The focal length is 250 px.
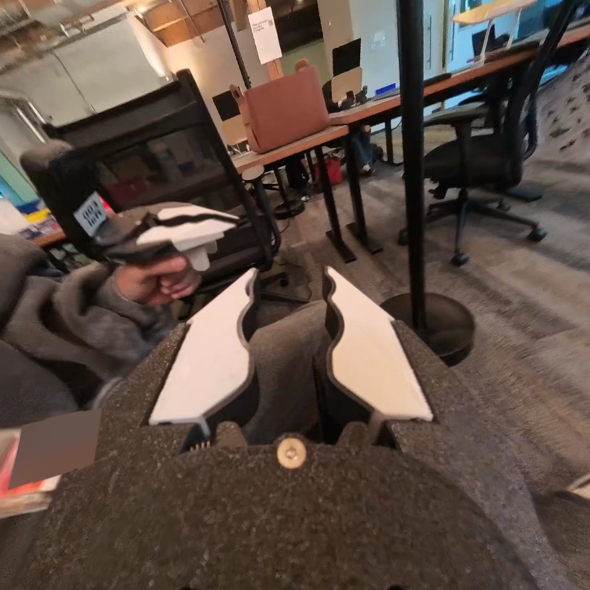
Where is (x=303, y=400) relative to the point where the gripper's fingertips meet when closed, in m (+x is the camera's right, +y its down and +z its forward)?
(0.013, 0.159, 0.186)

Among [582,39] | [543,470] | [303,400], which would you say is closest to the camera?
[303,400]

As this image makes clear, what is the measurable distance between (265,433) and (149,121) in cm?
87.8

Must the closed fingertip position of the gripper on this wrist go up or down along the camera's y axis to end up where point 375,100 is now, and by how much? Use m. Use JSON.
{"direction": "up", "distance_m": 1.172}

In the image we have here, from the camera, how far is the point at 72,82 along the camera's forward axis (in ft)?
13.736

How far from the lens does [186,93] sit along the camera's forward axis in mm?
696

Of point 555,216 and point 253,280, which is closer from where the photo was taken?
point 253,280

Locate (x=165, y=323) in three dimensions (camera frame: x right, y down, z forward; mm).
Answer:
(-187, 41, 357)

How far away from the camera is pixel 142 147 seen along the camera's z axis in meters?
0.786

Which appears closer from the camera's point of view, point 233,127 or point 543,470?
point 543,470

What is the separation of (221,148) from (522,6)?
1742 millimetres

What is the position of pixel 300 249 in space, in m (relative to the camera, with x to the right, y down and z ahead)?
(0.045, -0.384, 2.083)

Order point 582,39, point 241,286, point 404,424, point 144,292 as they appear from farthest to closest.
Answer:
point 582,39, point 144,292, point 241,286, point 404,424

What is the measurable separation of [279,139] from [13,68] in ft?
18.676

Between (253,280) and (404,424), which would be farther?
(253,280)

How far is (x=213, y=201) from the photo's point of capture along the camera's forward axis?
37.52 inches

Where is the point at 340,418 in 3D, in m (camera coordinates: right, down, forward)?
(0.014, 0.037, 0.075)

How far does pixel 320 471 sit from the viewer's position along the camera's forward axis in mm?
49

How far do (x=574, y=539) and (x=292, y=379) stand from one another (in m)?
0.336

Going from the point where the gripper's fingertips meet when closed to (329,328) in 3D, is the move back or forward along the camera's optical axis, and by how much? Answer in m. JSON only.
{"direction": "back", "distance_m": 0.040}

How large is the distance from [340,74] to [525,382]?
313.0 cm

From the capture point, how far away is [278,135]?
1.287 meters

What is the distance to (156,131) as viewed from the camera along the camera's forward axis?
2.371ft

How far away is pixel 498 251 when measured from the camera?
132.3 cm

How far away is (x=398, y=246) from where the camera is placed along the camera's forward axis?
165.7 centimetres

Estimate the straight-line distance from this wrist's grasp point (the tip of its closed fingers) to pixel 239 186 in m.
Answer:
0.875

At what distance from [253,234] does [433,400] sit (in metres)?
1.015
